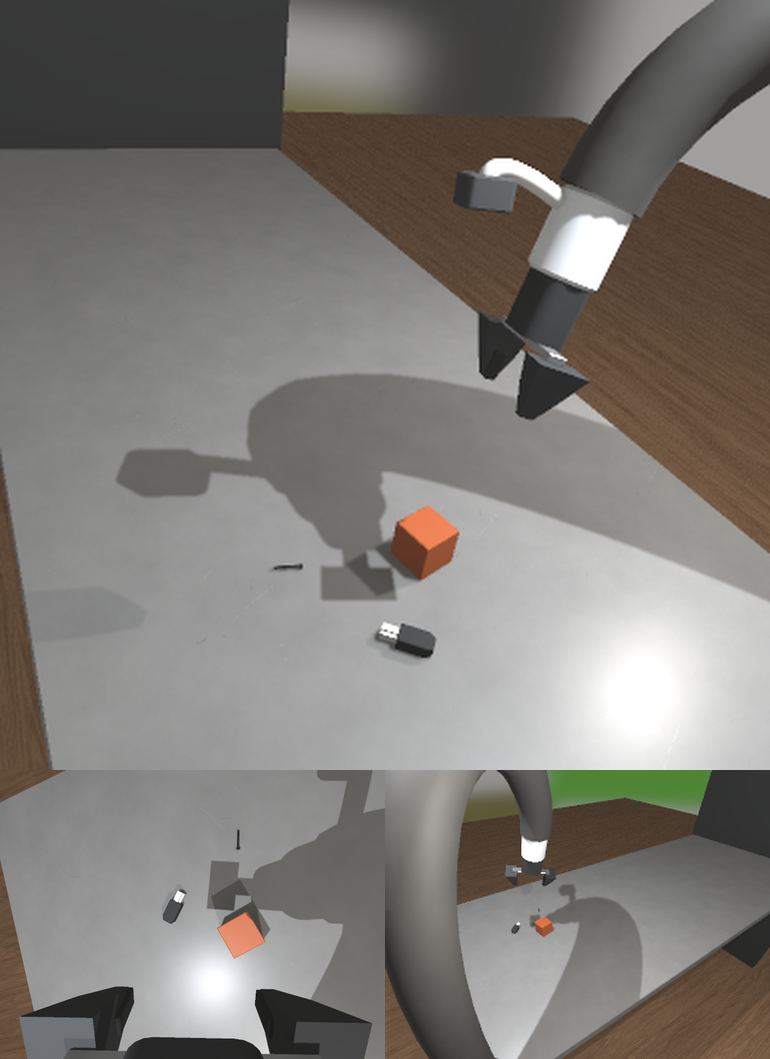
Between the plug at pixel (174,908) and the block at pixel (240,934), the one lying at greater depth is the plug.
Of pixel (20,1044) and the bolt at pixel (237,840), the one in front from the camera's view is the bolt at pixel (237,840).
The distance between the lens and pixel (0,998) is 1290 millimeters.
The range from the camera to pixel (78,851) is 399 millimeters.
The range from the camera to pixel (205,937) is 350 millimeters.
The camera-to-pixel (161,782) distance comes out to 372 millimeters.
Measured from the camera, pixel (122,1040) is 372 millimeters away.
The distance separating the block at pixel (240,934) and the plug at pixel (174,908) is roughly 104 millimeters.
